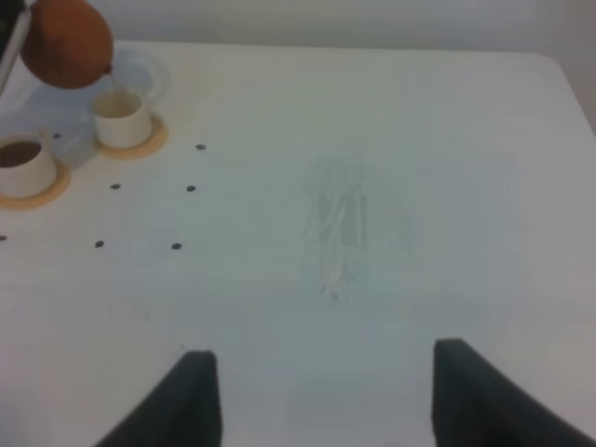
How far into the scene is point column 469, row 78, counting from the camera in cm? Approximately 63.8 centimetres.
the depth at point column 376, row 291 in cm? About 43.5 centimetres.
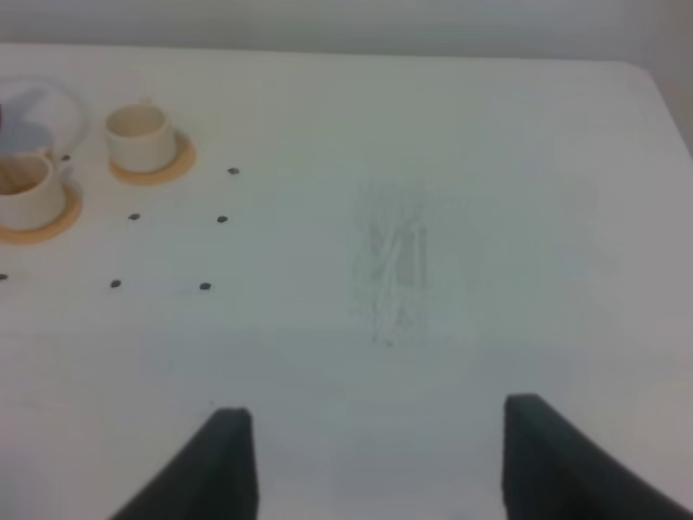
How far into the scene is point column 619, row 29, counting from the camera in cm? Approximately 70.3 centimetres.
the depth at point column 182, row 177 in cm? About 55.4 centimetres.
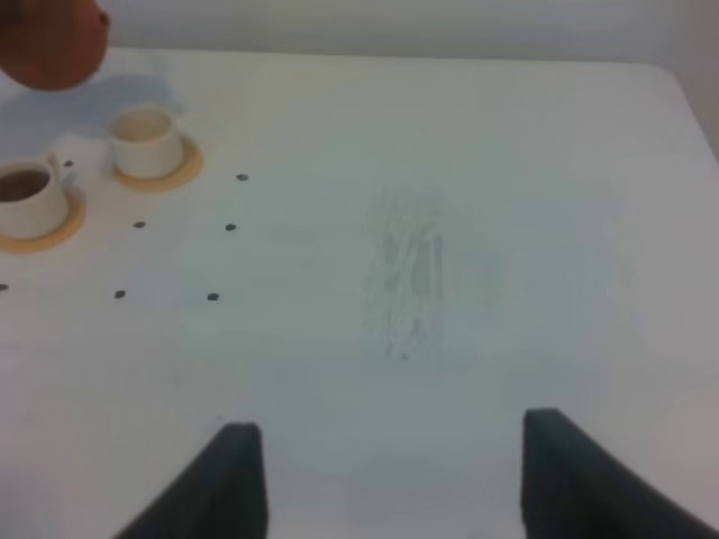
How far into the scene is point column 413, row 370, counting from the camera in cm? Approximately 42.5 centimetres.
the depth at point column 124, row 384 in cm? About 41.9 centimetres.
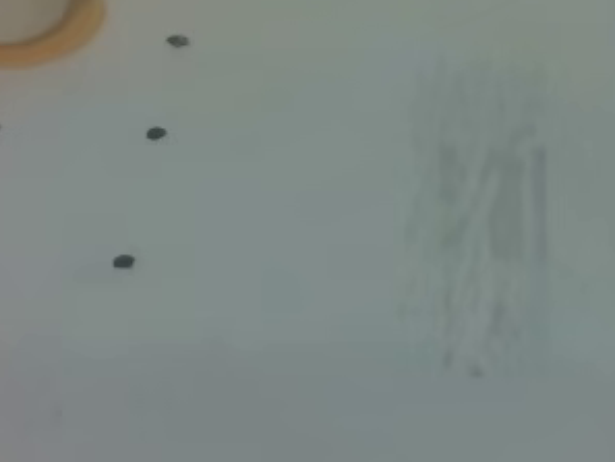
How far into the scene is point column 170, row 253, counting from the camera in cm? Approximately 47.6 centimetres.
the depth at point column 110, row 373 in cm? About 43.9 centimetres.
